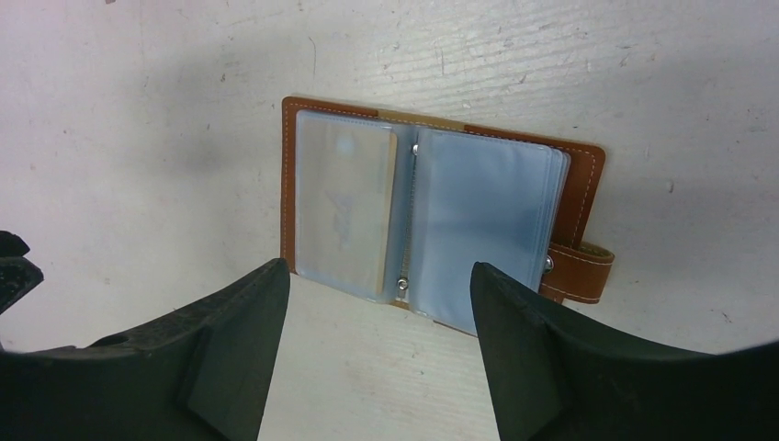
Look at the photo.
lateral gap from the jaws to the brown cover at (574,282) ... 0.082 m right
